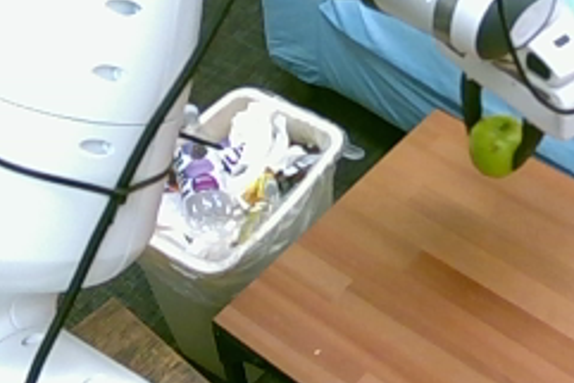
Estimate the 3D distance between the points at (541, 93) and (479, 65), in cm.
8.8
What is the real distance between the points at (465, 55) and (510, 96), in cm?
7.2
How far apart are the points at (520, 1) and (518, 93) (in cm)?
20.0
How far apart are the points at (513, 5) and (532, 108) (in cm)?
20.1
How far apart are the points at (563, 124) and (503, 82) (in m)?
0.087
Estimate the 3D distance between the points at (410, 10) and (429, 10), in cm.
2.2
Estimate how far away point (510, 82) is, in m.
1.001
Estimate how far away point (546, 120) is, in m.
0.983
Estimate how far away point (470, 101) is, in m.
1.093
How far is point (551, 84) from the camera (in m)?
0.929
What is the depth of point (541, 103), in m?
0.976
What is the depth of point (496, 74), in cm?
101.6
